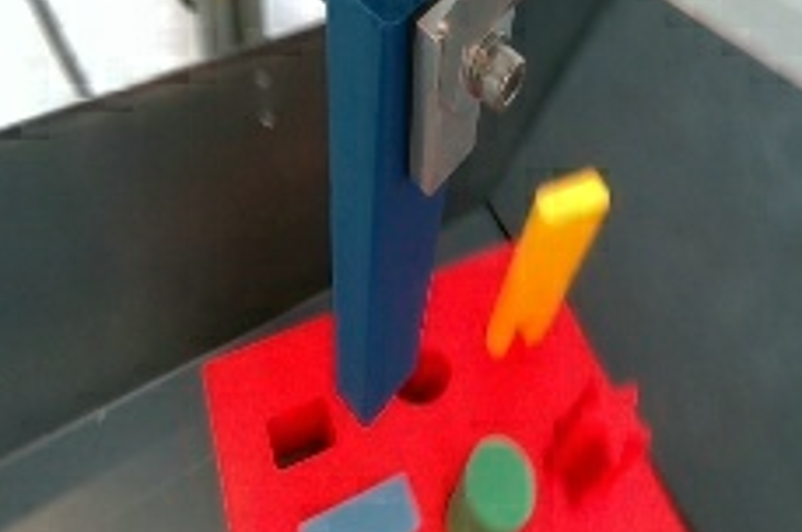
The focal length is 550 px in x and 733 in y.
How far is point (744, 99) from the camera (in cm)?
35.4
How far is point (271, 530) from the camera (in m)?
0.279
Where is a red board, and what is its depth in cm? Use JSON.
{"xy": [274, 404], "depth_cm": 31.1}
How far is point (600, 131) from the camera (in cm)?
41.0
